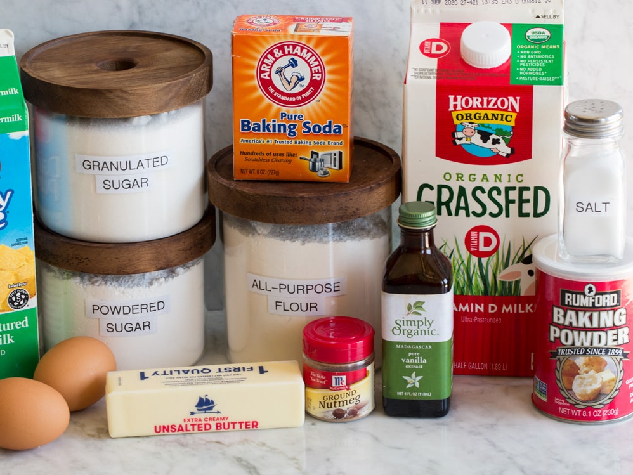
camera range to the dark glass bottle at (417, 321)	35.8 inches
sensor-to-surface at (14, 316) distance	37.9 inches
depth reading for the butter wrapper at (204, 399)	36.1 inches
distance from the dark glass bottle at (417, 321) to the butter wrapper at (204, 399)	5.6 inches
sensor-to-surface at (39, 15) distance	40.2 inches
